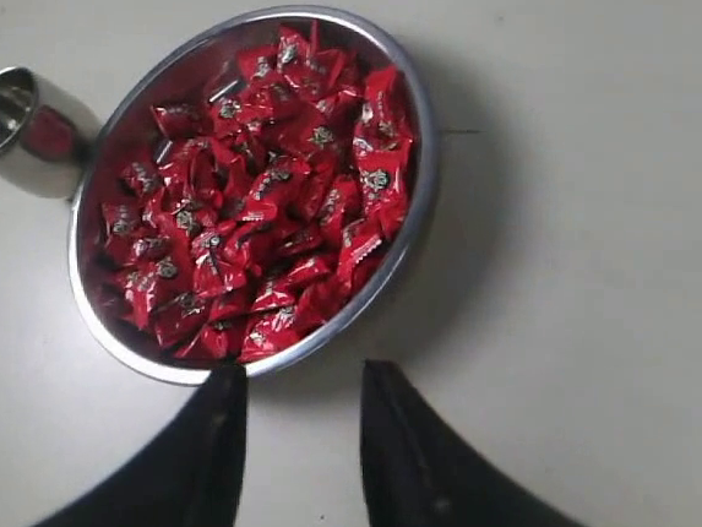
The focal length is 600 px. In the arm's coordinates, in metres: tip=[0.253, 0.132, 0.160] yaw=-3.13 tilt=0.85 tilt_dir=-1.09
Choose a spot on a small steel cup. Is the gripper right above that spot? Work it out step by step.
Small steel cup: pixel (25, 128)
Going straight down, the gripper lands at: (482, 452)
Error right in the picture ≈ -0.250 m
Error up in the picture ≈ 0.190 m
Picture right, in the arm's axes = (cos(yaw), sin(yaw)) = (cos(-3.13), sin(-3.13)) = (-1.000, -0.012)
Picture up, in the arm's axes = (-sin(yaw), cos(yaw)) = (0.012, -1.000)
Move = error right × picture right + error up × picture up = -0.250 × (-1.000, -0.012) + 0.190 × (0.012, -1.000) = (0.252, -0.187) m
Goal = tip + move = (0.253, 0.132) + (0.252, -0.187) = (0.505, -0.055) m
Distance to move = √(0.252² + (-0.187)²) = 0.314 m
Lined up (within 0.02 m)? 0.314 ≥ 0.02, so no
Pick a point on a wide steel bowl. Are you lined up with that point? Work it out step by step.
Wide steel bowl: pixel (202, 60)
Going straight down, the gripper lands at: (482, 452)
Error right in the picture ≈ -0.153 m
Error up in the picture ≈ 0.244 m
Picture right, in the arm's axes = (cos(yaw), sin(yaw)) = (cos(-3.13), sin(-3.13)) = (-1.000, -0.012)
Picture up, in the arm's axes = (-sin(yaw), cos(yaw)) = (0.012, -1.000)
Move = error right × picture right + error up × picture up = -0.153 × (-1.000, -0.012) + 0.244 × (0.012, -1.000) = (0.156, -0.242) m
Goal = tip + move = (0.253, 0.132) + (0.156, -0.242) = (0.409, -0.110) m
Distance to move = √(0.156² + (-0.242)²) = 0.288 m
Lined up (within 0.02 m)? 0.288 ≥ 0.02, so no
